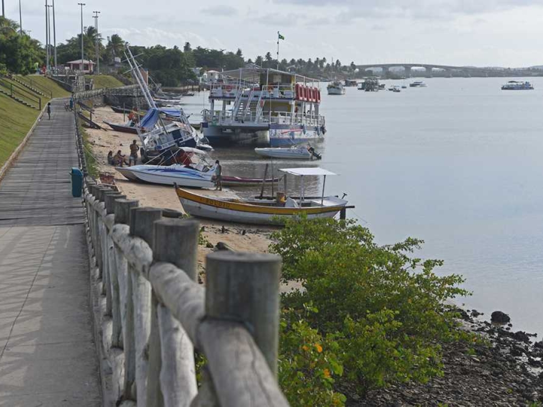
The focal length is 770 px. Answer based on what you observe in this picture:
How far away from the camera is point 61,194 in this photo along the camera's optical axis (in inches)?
910

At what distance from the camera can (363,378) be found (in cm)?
1106

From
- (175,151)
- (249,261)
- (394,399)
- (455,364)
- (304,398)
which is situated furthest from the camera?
(175,151)

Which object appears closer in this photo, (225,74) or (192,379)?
(192,379)

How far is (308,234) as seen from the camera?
14977 mm

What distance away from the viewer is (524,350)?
655 inches

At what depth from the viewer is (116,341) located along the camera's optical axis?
18.0 ft

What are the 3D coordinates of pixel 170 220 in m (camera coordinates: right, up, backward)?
(-0.43, -0.07, -3.31)

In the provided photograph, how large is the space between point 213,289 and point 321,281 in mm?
9942

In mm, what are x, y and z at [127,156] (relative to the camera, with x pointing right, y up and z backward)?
(-8864, 2908, -47606)

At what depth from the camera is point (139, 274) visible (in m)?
4.14

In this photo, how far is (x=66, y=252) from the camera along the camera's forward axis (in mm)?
12892

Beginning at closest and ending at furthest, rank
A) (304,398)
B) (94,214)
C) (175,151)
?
1. (304,398)
2. (94,214)
3. (175,151)

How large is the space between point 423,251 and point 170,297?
1035 inches

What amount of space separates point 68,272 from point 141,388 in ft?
24.3

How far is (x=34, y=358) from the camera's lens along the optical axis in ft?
22.0

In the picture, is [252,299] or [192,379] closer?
[252,299]

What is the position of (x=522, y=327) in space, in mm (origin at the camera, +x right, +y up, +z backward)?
(6296, -3122, -19225)

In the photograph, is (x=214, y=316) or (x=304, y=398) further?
(x=304, y=398)

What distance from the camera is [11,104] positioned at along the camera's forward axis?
5773cm

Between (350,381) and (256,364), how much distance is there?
981 cm

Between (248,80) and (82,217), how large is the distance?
174 feet

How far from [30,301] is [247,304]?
24.1 ft
